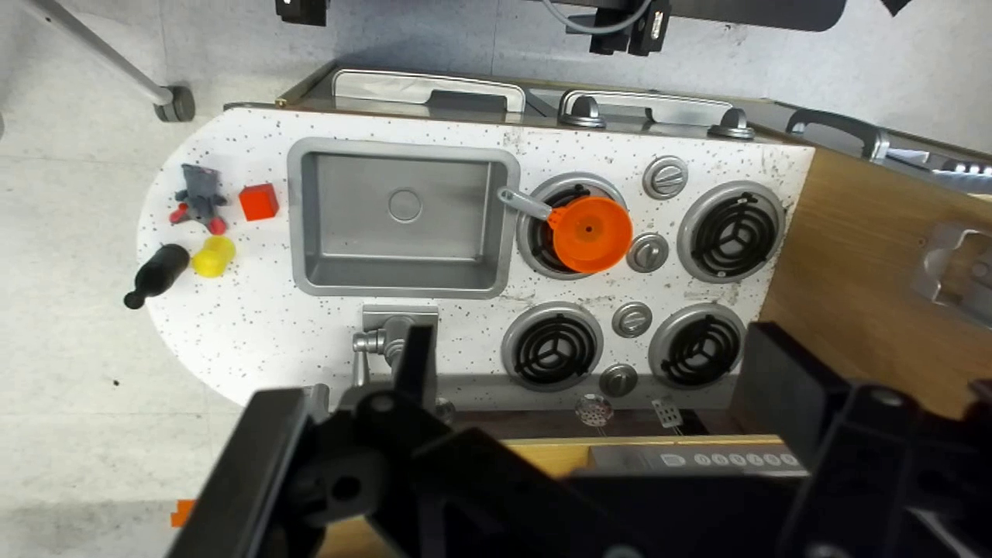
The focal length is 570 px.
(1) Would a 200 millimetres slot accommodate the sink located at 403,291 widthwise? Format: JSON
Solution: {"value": false}
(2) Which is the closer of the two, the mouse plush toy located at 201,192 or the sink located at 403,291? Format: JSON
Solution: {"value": "mouse plush toy"}
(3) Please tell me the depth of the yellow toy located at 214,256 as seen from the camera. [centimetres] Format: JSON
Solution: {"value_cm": 60.7}
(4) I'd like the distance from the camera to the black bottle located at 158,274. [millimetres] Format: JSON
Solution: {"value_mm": 580}
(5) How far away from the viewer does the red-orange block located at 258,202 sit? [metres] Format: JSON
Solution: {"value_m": 0.581}
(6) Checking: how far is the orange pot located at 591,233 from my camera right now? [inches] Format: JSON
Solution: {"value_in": 25.3}
